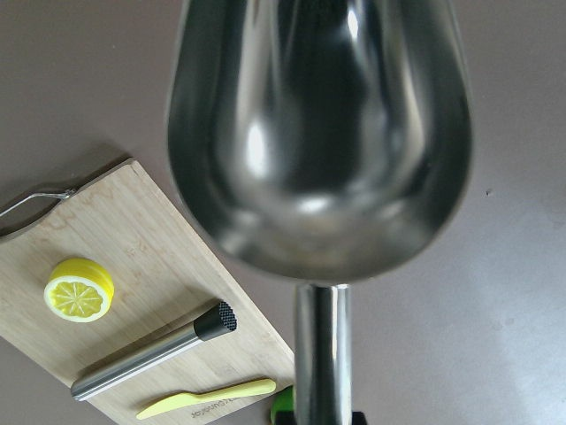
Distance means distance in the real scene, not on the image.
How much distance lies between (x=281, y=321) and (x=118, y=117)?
0.276 metres

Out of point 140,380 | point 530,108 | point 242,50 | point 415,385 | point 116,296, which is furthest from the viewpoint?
point 415,385

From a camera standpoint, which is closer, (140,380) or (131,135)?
(131,135)

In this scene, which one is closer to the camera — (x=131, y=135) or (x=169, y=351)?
(x=131, y=135)

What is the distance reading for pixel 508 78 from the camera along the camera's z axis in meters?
0.357

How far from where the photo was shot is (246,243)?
0.404 feet

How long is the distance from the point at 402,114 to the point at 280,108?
1.53 inches

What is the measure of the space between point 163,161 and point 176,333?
0.587ft

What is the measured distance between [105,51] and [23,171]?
0.440ft

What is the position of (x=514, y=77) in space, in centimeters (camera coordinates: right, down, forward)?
(20.1, -11.7, 35.7)

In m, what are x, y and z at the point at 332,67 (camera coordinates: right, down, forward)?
(0.014, -0.042, 0.121)

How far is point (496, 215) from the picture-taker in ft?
1.395

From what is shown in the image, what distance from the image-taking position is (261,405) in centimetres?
53.5

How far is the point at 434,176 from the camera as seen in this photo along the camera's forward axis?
14.0 cm

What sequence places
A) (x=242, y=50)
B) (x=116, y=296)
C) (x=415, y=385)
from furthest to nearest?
(x=415, y=385)
(x=116, y=296)
(x=242, y=50)

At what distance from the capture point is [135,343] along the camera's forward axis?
445 mm

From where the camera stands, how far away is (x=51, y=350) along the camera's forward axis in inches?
17.36

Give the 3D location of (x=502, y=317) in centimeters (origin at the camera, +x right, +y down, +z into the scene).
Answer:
(26.6, 12.9, 49.7)

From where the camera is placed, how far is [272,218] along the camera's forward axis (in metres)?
0.122

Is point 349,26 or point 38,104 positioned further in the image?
point 38,104

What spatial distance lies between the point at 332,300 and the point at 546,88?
1.208 ft

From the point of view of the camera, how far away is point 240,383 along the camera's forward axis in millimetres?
490

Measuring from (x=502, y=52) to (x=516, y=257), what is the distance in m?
0.226
